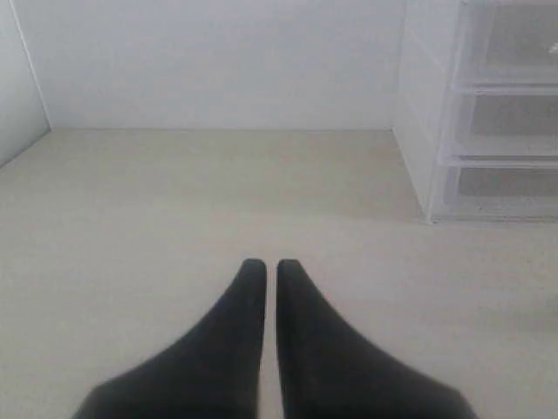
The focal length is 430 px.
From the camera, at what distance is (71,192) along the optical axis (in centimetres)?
56.1

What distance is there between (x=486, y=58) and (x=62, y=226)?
1.548 feet

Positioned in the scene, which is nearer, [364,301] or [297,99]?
[364,301]

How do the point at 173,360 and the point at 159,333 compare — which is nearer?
the point at 173,360

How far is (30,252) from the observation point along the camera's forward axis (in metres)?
0.456

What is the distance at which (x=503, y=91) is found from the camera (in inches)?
15.48

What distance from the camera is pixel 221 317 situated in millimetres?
82

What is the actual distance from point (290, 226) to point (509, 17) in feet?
0.922

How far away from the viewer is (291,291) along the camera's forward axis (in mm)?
93

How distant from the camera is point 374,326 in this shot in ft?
1.150

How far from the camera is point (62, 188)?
571mm

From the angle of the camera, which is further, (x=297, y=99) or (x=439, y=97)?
(x=297, y=99)

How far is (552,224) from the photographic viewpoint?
0.457m

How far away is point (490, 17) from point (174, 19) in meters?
0.436

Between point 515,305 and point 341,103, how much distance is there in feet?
1.310

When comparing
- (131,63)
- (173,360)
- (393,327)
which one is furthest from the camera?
(131,63)

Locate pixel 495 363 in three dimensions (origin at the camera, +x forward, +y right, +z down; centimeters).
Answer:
(31.7, 15.9, 12.7)

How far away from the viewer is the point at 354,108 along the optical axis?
675mm

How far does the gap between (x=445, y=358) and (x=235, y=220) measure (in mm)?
258

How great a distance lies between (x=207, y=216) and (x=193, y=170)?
4.81 inches

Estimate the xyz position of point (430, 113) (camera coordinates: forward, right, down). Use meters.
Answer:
(0.458, 0.162, -0.082)

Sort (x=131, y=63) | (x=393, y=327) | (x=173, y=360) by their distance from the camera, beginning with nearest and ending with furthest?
(x=173, y=360) < (x=393, y=327) < (x=131, y=63)

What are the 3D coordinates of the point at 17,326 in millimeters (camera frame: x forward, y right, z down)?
(369, -221, 116)
